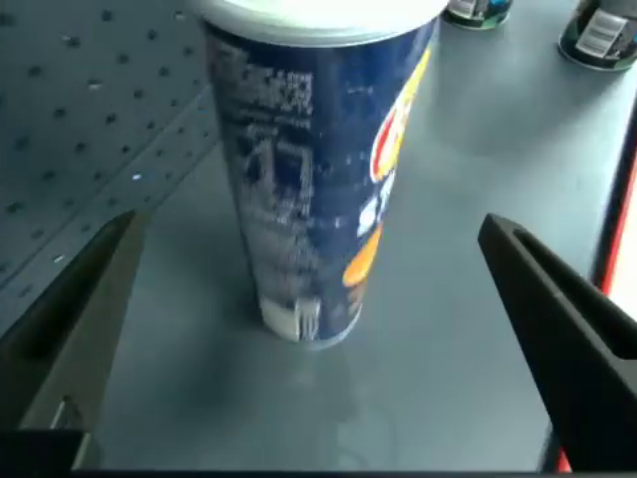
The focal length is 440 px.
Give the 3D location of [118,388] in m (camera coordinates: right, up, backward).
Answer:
(-0.119, -0.089, -0.250)

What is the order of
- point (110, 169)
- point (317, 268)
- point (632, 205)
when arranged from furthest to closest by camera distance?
point (632, 205)
point (110, 169)
point (317, 268)

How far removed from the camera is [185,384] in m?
0.251

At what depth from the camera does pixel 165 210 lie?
321 mm

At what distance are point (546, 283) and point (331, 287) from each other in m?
0.120

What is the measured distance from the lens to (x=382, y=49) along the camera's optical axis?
113mm

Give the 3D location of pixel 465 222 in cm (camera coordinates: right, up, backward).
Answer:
(10.1, 1.1, -31.4)

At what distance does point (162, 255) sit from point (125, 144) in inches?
3.11

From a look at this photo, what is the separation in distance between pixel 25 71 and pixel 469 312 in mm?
277

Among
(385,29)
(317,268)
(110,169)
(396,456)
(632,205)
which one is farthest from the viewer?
(632,205)

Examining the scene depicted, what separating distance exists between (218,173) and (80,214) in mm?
113

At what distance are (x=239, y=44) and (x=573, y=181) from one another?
11.89 inches

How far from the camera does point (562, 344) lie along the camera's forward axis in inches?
3.76

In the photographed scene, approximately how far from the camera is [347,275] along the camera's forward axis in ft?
0.681

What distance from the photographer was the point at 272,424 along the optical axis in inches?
9.42

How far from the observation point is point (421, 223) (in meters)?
0.314

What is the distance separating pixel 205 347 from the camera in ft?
0.865

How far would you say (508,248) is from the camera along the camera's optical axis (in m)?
0.117

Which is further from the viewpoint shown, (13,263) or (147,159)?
(147,159)

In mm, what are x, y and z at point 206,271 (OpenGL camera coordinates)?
(-77, -22, -292)

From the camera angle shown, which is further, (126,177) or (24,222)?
(126,177)

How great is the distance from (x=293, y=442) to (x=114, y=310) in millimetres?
167

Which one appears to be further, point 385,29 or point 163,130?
point 163,130
